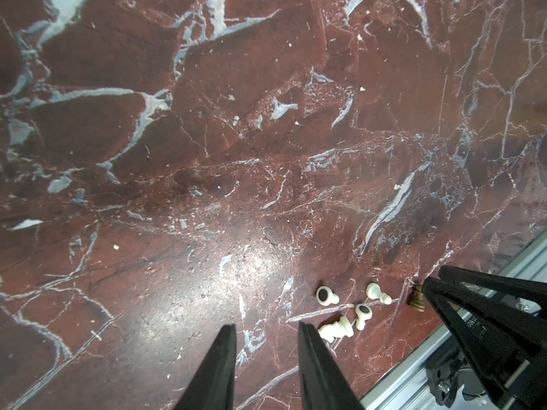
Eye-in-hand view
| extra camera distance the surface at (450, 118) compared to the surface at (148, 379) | 9.8cm. |
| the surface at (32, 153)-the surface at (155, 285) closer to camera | The surface at (32, 153). |
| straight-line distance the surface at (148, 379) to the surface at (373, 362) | 23.6cm. |
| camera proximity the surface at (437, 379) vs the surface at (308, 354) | The surface at (308, 354). |
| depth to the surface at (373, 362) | 26.9cm. |
